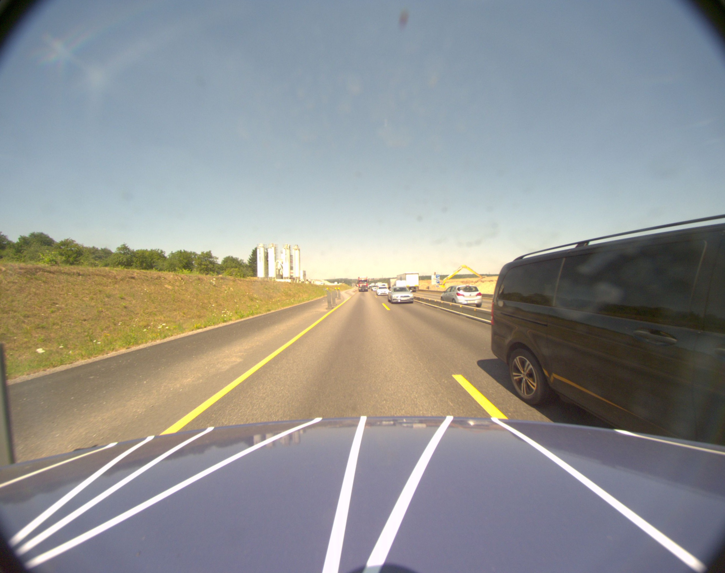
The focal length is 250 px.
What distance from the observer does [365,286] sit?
6742 centimetres

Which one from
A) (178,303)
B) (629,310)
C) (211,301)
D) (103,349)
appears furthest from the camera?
(211,301)

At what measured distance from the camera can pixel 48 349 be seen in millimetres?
7845

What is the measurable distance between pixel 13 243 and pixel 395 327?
125783 millimetres

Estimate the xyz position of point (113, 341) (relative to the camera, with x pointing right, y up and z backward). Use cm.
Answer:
(-929, -194, -945)

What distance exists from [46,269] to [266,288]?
832 inches

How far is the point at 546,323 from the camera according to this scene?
280 cm

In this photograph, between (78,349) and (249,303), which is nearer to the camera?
(78,349)

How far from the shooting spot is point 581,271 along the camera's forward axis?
2492 millimetres

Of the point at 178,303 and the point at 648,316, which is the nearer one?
the point at 648,316

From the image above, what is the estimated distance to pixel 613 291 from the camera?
2.14 m

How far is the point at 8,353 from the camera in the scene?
23.5 ft

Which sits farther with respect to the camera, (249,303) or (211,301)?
(249,303)

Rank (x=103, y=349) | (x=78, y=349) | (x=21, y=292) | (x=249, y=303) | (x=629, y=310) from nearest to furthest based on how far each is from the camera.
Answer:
(x=629, y=310), (x=103, y=349), (x=78, y=349), (x=21, y=292), (x=249, y=303)

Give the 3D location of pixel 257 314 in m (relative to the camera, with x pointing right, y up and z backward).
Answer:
(-7.49, -1.78, -17.97)

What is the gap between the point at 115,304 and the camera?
11937 millimetres

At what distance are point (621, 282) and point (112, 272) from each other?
20.5 meters

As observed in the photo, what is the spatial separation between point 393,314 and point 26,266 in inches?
684

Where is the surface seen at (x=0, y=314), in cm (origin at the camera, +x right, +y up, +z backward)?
(-1170, -81, -819)

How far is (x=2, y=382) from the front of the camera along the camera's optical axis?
5.29 metres

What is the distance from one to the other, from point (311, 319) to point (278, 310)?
352 inches

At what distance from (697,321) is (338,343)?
21.7 ft

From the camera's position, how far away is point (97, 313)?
10.7 m
